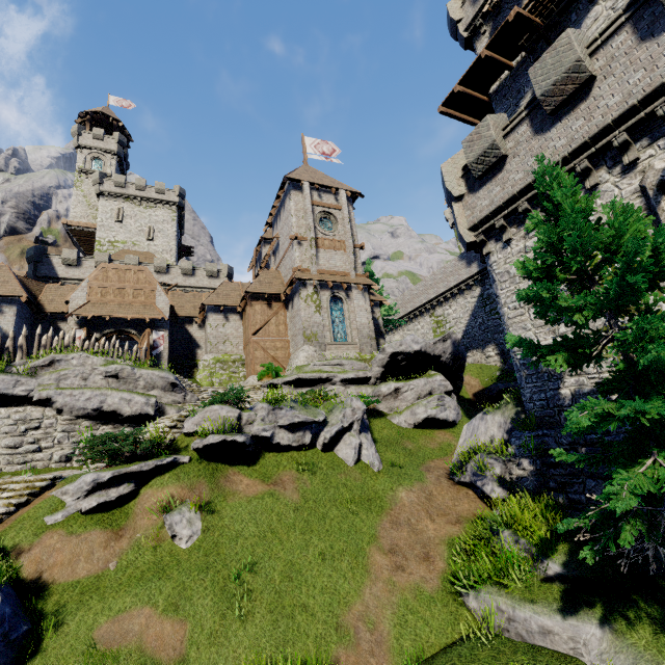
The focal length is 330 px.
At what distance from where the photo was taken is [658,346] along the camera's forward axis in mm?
4688

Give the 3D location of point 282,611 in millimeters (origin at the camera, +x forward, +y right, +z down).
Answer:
(8188, -1241, 6870)

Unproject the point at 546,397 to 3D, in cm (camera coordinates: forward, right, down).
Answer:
(1130, 725, 221)

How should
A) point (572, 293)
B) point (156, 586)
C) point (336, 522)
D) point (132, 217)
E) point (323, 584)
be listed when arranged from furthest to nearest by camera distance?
1. point (132, 217)
2. point (336, 522)
3. point (323, 584)
4. point (156, 586)
5. point (572, 293)

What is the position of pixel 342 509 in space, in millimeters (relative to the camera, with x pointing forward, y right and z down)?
(11414, 339, 6082)

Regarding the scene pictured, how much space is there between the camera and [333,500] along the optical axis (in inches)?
462

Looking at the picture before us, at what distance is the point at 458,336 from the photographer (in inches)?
853

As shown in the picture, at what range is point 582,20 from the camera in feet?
50.6

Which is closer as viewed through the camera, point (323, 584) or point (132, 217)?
point (323, 584)

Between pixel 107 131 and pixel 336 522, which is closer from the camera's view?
pixel 336 522

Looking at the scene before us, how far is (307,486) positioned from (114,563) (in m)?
5.82

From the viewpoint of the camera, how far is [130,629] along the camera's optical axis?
7293 millimetres

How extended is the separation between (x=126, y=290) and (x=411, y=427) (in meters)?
23.1

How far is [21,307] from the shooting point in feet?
75.5

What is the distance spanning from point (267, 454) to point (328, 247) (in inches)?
717

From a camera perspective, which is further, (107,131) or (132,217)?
(107,131)

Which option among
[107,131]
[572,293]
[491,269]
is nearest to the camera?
[572,293]

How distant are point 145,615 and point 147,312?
70.9 feet

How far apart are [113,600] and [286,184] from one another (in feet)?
91.5

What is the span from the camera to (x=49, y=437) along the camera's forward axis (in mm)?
14578

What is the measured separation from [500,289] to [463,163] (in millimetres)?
5869

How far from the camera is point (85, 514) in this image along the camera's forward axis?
31.6 ft

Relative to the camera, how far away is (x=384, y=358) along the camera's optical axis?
21297 millimetres
